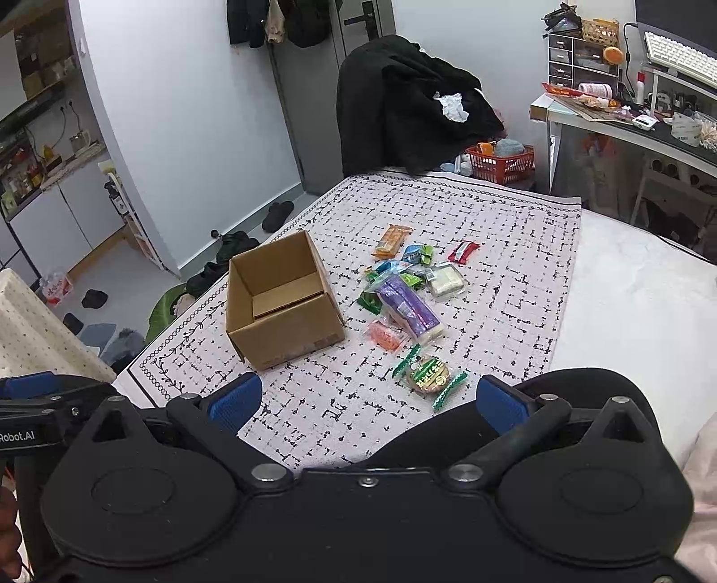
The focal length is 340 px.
In image coordinates, must the red packet move up or down to reach the round green-wrapped snack?
A) up B) down
Answer:
B) down
If the round green-wrapped snack were slid to the white pack at (445,278), which way would it move in the image, down or up?
A) up B) down
Answer:
A) up
Relative to the orange bar at (392,239), how far left/right, up/down and forward/back is the purple pack at (410,307), using the camera's directions?
A) 1.4 cm right, 12.7 cm down, 17.7 cm back B) 1.4 cm right, 12.7 cm up, 17.7 cm back
Answer:
A) 1.4 cm right, 12.7 cm down, 17.7 cm back
Given a maximum jaw aperture of 10 cm, is the white pack at (445,278) narrow enough to be grasped between the jaws?
A) No B) Yes
Answer:
B) Yes
